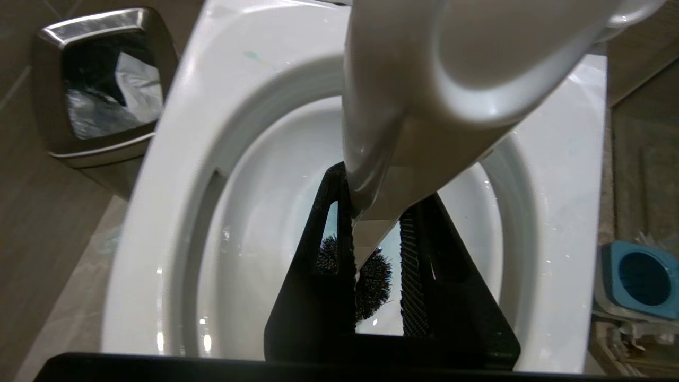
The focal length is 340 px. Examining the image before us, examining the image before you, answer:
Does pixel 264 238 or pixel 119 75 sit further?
pixel 119 75

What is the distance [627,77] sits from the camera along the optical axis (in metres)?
0.691

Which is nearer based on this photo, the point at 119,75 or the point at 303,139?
the point at 303,139

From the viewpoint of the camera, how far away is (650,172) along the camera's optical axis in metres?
0.746

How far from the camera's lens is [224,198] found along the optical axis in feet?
1.079

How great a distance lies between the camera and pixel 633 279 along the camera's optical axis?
536 mm

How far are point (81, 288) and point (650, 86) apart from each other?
1.170 m

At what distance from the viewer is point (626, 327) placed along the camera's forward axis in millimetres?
589

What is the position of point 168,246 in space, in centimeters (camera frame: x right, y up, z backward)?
(-12.5, -3.9, -24.6)

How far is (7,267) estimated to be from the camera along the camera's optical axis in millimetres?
508

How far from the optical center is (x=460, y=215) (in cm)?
35.9

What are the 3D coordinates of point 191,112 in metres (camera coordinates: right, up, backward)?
(-0.127, 0.068, -0.286)

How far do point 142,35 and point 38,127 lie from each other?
0.187m

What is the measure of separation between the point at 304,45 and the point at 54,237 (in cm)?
56.9

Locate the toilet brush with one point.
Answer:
(372,186)

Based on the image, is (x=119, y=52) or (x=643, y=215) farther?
(x=643, y=215)

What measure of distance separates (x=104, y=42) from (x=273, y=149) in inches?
13.25

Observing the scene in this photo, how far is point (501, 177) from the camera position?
1.077ft
